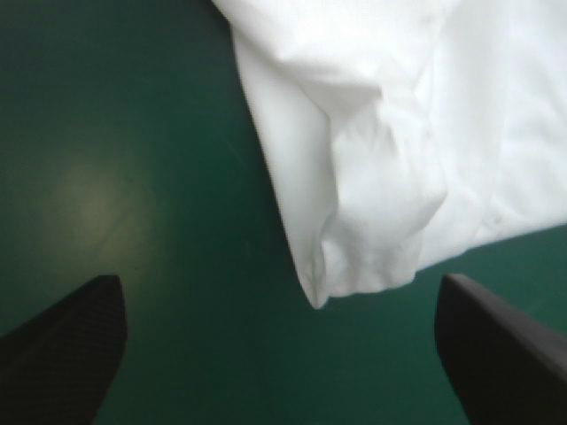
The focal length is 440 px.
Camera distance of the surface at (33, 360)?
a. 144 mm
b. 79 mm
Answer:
b
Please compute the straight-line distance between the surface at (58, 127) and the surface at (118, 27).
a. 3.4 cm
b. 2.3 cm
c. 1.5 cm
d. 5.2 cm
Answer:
d
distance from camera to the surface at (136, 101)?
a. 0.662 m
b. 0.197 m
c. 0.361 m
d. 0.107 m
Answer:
b
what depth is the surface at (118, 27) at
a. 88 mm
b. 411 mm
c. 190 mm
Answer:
c
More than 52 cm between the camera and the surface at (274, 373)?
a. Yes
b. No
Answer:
b
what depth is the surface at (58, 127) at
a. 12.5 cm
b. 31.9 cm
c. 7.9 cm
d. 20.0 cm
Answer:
d
